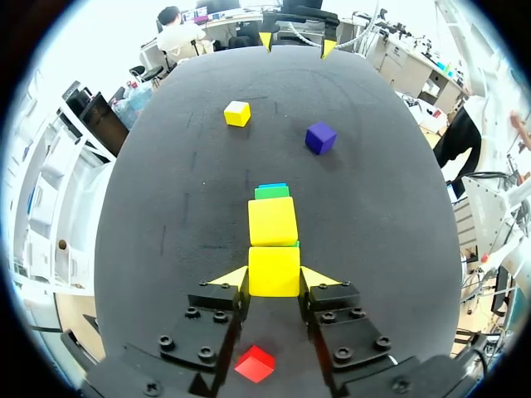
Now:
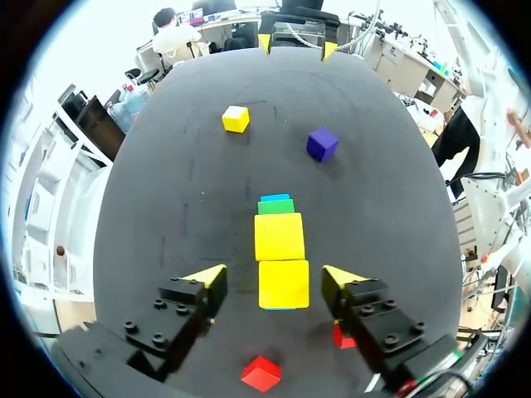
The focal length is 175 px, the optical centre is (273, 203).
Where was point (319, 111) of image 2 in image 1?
[319, 107]
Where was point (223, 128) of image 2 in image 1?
[225, 123]
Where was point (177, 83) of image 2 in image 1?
[181, 80]
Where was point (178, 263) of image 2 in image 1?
[179, 251]
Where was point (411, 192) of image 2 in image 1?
[409, 188]
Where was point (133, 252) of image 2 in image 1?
[135, 241]
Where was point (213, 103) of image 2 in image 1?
[216, 99]
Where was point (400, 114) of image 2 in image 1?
[401, 113]
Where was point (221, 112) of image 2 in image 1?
[223, 107]
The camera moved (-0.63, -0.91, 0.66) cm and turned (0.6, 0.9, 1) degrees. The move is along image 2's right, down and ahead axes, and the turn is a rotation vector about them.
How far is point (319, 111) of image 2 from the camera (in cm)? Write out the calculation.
Same point in image 1: (319, 107)
Lens distortion: too large to triangulate
Estimated depth ≈ 27.8 cm
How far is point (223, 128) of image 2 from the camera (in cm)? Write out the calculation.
Same point in image 1: (225, 123)
Lens distortion: too large to triangulate
Estimated depth ≈ 26.3 cm
